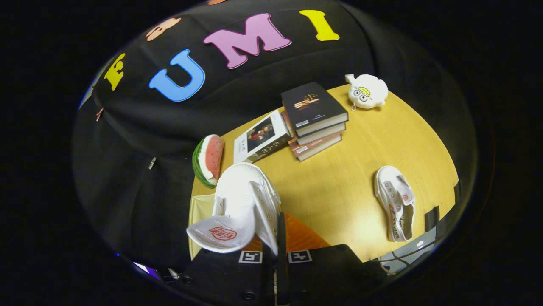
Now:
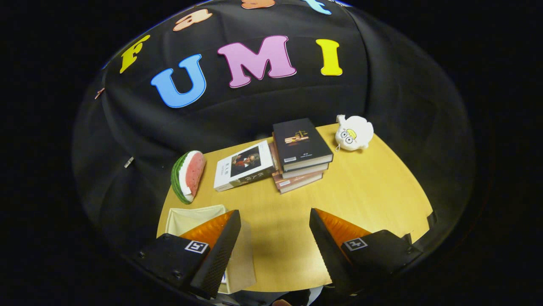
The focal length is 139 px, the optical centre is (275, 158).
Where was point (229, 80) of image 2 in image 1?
[226, 63]
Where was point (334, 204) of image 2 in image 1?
[357, 167]
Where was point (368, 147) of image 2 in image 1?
[386, 104]
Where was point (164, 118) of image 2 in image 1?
[174, 113]
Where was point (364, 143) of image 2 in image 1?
[380, 100]
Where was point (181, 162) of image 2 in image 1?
[199, 148]
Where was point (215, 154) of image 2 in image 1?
[231, 133]
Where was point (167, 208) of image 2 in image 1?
[192, 196]
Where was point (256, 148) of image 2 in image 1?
[268, 119]
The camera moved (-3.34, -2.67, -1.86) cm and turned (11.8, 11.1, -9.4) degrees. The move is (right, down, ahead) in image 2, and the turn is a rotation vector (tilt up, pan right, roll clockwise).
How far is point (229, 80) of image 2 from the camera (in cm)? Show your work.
Same point in image 1: (226, 63)
Lens distortion: too large to triangulate
Estimated depth: about 57.1 cm
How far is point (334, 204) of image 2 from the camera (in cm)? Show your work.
Same point in image 1: (357, 167)
Lens distortion: too large to triangulate
Estimated depth: about 38.6 cm
